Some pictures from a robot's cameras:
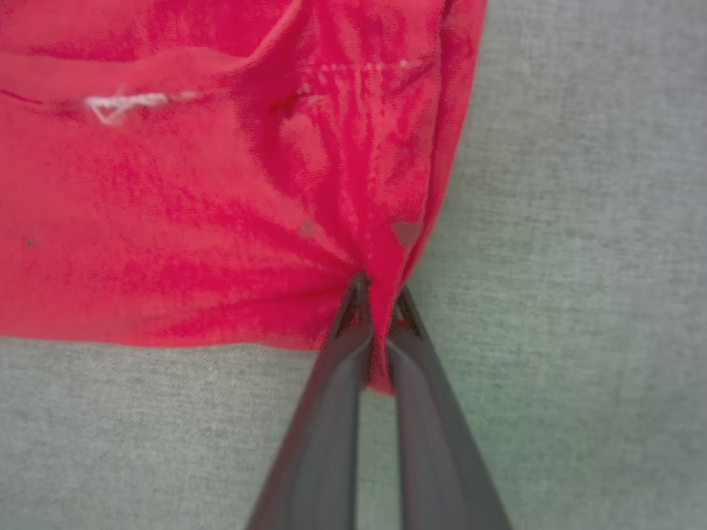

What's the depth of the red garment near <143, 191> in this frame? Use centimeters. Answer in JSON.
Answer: {"answer_cm": 9.7}
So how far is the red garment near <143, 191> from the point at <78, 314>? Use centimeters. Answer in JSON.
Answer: {"answer_cm": 4.0}
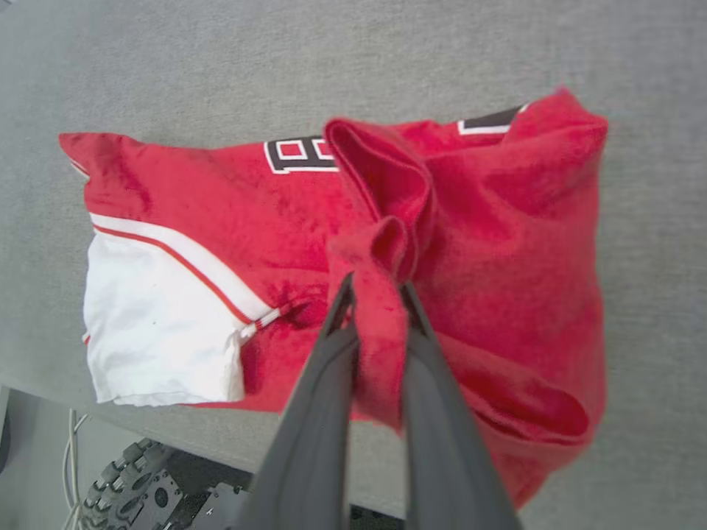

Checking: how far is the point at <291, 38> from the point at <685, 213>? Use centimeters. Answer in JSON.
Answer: {"answer_cm": 23.1}
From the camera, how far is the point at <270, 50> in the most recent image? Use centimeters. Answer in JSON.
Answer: {"answer_cm": 23.2}
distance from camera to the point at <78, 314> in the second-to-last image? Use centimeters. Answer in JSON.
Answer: {"answer_cm": 10.3}
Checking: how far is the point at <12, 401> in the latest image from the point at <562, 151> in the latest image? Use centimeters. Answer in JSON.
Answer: {"answer_cm": 128.9}
